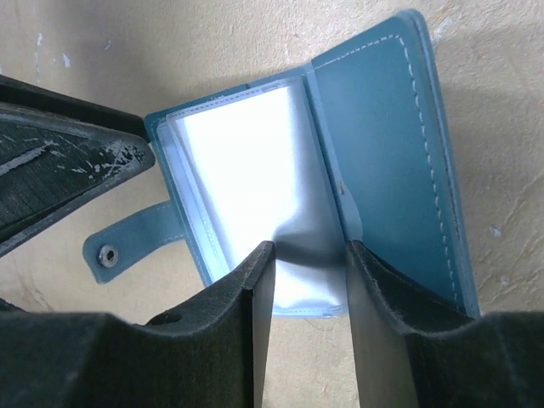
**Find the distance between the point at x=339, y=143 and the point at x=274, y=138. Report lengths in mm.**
26 millimeters.

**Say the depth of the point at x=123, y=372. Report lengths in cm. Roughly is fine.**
4 centimeters.

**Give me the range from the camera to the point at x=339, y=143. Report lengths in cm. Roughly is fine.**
12 centimeters.

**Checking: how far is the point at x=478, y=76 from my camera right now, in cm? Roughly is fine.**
11 centimeters.

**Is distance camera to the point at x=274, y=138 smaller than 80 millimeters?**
No.

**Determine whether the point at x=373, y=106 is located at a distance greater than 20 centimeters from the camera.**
No.

